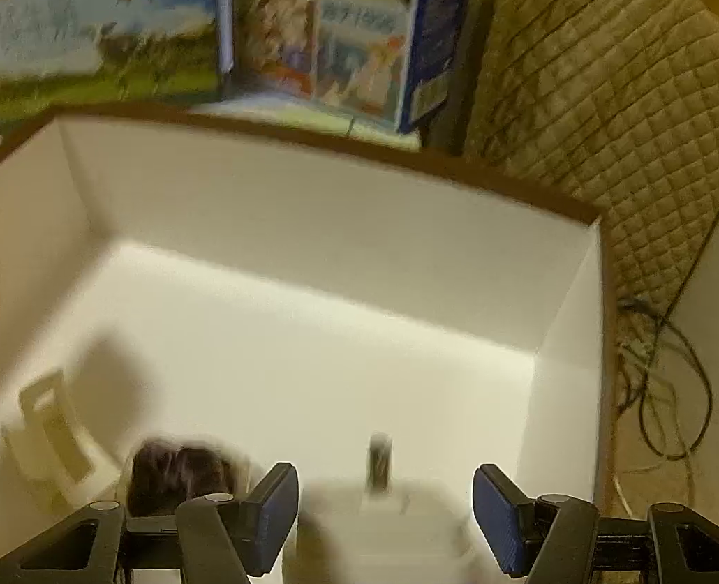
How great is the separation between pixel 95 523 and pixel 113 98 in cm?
52.1

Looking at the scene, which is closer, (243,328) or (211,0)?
(243,328)

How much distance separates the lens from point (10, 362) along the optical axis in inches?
11.23

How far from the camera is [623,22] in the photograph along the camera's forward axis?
1.554ft

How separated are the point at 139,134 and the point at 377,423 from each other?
220 millimetres

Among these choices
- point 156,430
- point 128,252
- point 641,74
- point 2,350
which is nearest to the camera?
point 156,430

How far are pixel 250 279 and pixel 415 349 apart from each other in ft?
0.388

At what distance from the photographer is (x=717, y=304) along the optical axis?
632mm

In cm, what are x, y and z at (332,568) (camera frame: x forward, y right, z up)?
(11.9, -0.8, -7.0)

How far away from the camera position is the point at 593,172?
600mm

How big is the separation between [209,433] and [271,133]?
163mm

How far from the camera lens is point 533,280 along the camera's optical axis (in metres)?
0.270

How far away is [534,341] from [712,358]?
53.2 centimetres

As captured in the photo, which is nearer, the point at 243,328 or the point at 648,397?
the point at 243,328

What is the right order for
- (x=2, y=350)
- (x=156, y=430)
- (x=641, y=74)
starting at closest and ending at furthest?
(x=156, y=430) < (x=2, y=350) < (x=641, y=74)

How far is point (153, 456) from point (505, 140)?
50.5 cm

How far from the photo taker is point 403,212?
0.270 m

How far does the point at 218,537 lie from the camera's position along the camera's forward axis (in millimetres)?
78

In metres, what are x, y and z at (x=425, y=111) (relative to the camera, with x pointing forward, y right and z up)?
(0.497, 0.063, 0.180)

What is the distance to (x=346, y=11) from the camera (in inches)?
16.90

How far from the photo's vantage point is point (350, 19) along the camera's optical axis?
43.2cm

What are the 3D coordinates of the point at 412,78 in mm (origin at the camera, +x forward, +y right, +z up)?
(444, 45, 194)

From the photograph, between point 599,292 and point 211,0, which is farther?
point 211,0
